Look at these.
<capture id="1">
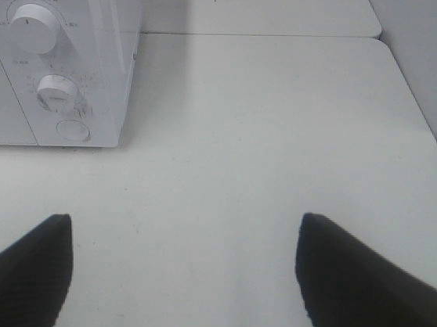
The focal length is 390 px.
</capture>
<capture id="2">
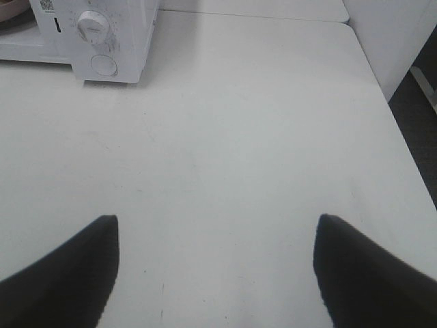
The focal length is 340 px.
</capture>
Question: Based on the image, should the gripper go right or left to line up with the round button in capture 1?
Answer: left

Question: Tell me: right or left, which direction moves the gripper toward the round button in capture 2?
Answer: left

